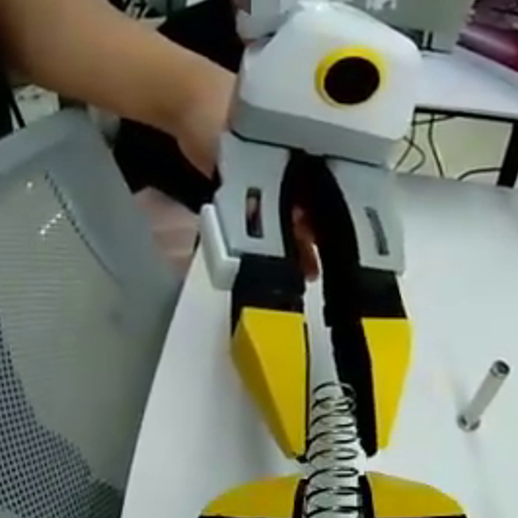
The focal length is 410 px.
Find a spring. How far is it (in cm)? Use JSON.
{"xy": [333, 495], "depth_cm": 11.7}
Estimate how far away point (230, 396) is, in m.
0.26
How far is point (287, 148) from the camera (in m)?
0.17
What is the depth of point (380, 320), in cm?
15.0
